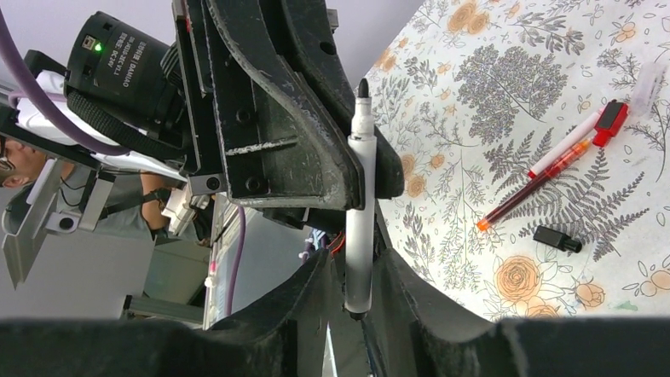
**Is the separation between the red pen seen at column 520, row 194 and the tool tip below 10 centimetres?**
no

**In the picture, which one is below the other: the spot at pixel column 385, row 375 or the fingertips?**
the spot at pixel column 385, row 375

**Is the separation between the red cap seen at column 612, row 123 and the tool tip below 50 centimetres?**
yes

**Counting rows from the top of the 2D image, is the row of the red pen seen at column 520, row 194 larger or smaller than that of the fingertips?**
smaller

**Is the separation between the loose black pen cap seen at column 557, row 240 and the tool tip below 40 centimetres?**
yes

